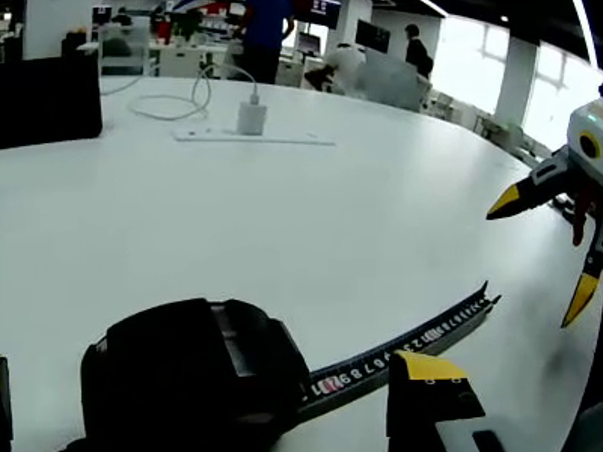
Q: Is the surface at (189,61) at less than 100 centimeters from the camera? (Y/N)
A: N
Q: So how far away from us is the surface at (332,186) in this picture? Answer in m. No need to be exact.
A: 0.42 meters
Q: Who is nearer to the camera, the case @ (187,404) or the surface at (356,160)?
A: The case @ (187,404)
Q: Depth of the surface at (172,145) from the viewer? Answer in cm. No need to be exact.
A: 41 centimeters
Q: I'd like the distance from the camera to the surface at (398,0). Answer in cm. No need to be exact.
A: 512 centimeters
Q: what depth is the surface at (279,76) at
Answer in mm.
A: 3207 millimeters
